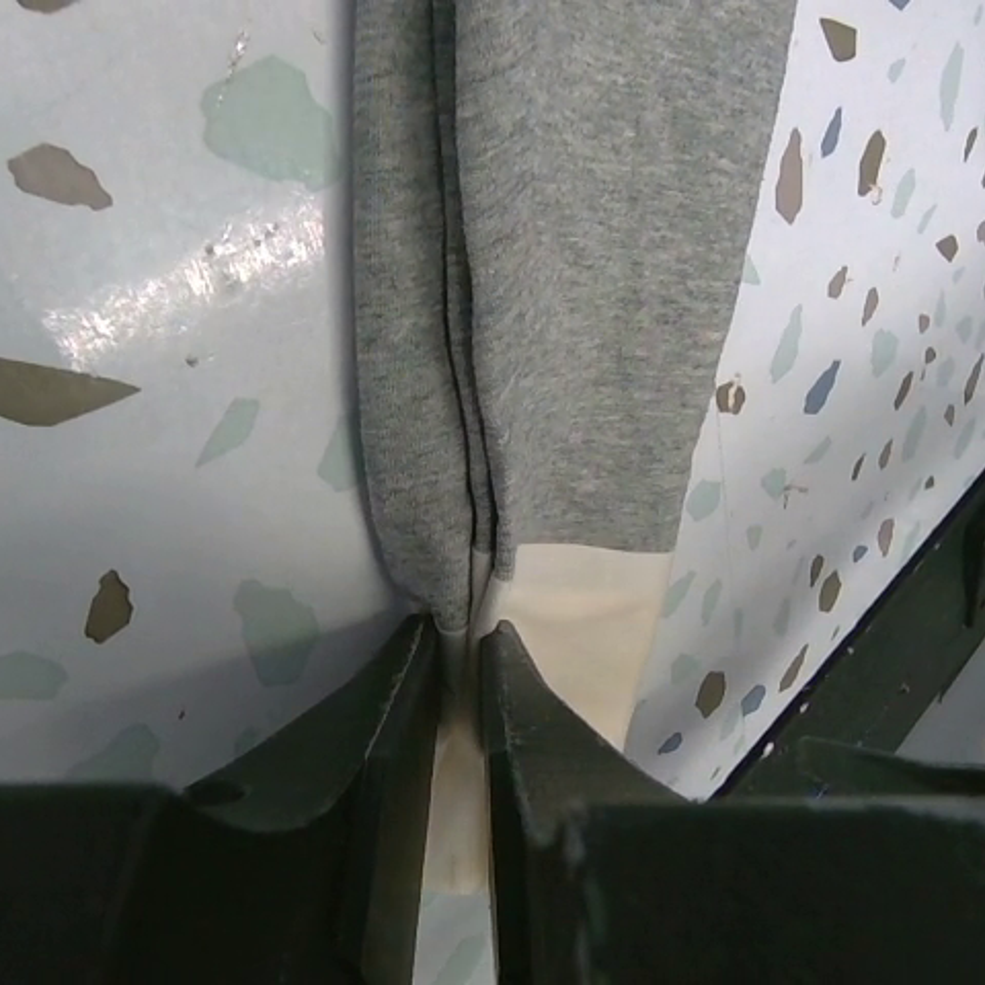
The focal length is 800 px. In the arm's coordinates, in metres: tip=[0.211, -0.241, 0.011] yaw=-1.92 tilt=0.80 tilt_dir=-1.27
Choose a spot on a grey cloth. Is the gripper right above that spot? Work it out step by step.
Grey cloth: at (559, 154)
Where the gripper would land: (457, 631)
Offset right in the picture ≈ 0.016 m
Offset up in the picture ≈ 0.081 m
Picture right, in the arm's axes = (cos(yaw), sin(yaw)) = (cos(-1.92), sin(-1.92)) = (-0.342, -0.940)
Picture up, in the arm's axes = (-sin(yaw), cos(yaw)) = (0.940, -0.342)
Move = offset right · picture right + offset up · picture up = 0.016 · (-0.342, -0.940) + 0.081 · (0.940, -0.342) = (0.071, -0.043) m
New position = tip + move = (0.211, -0.241) + (0.071, -0.043) = (0.282, -0.284) m
Distance to move = √(0.071² + (-0.043)²) = 0.083 m
Lined up (within 0.02 m)? 0.083 ≥ 0.02, so no
